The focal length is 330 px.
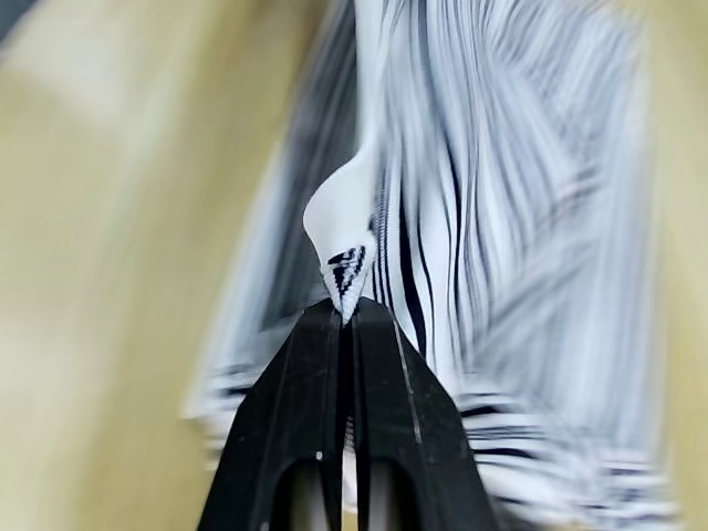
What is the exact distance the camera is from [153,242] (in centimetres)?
15.7

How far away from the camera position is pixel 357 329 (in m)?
0.07

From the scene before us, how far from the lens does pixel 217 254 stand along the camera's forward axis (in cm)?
15.7

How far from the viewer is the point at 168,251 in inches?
6.15

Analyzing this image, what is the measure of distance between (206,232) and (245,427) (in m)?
0.13

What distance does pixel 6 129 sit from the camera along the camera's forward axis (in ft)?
0.54

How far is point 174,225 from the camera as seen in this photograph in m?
0.16

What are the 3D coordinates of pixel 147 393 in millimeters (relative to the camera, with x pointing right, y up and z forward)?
(-83, -43, 134)

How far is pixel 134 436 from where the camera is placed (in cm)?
12.9

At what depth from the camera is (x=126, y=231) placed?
0.16m

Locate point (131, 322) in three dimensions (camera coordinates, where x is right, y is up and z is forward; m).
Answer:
(-0.095, -0.016, 0.143)

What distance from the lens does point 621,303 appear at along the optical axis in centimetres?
17.4

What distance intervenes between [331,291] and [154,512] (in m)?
0.11

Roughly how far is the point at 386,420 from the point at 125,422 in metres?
0.12

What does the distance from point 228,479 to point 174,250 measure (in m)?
0.13

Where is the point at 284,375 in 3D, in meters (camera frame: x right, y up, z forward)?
(-0.013, -0.017, 0.064)

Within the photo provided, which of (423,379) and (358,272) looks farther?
(358,272)

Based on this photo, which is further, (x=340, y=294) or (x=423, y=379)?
(x=340, y=294)
